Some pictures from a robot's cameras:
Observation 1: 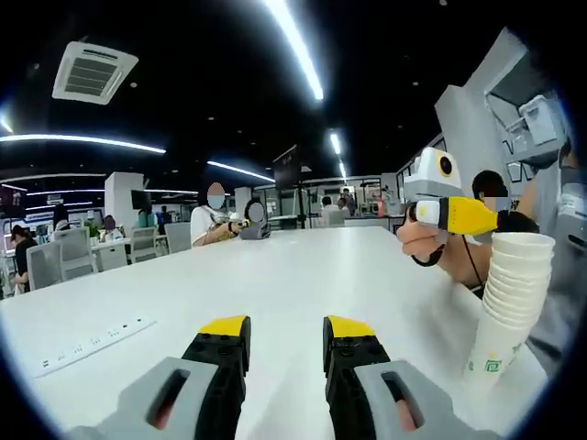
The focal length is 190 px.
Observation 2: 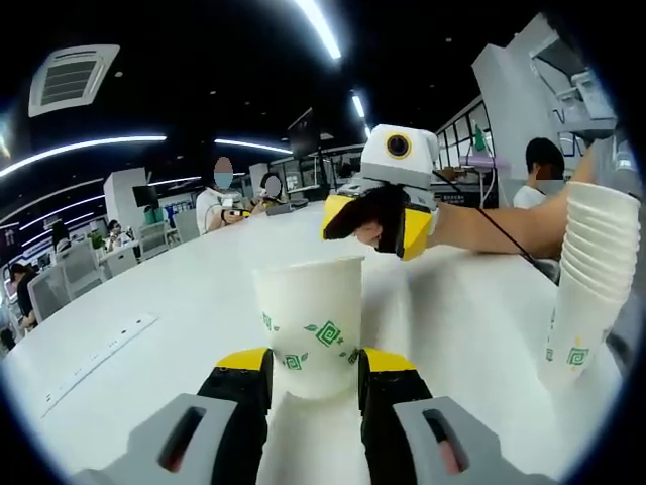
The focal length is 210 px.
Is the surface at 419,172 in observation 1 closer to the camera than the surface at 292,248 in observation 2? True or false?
True.
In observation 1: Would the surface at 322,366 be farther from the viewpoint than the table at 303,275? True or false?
False.
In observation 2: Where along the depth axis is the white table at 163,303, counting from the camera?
About 29 cm.
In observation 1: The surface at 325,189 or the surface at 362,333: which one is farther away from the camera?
The surface at 325,189.
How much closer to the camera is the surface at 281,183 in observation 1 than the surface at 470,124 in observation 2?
151 cm.
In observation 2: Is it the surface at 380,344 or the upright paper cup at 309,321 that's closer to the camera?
The upright paper cup at 309,321.
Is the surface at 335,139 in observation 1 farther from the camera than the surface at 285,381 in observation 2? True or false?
True.
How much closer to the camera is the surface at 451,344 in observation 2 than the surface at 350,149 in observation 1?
485 cm.
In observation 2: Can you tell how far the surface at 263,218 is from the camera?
About 118 cm.
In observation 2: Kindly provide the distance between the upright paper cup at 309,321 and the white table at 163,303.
About 33 cm.
